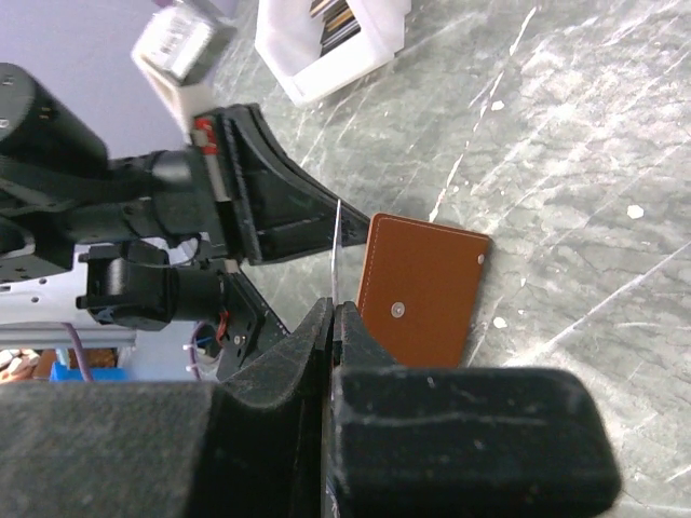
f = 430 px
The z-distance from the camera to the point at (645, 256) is 20.8 centimeters.
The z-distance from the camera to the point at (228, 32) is 23.3 centimeters.
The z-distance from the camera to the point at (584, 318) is 22.4 centimeters.
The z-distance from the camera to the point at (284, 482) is 5.9 centimeters.
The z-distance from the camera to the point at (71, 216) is 26.6 centimeters.
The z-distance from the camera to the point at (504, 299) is 25.9 centimeters.
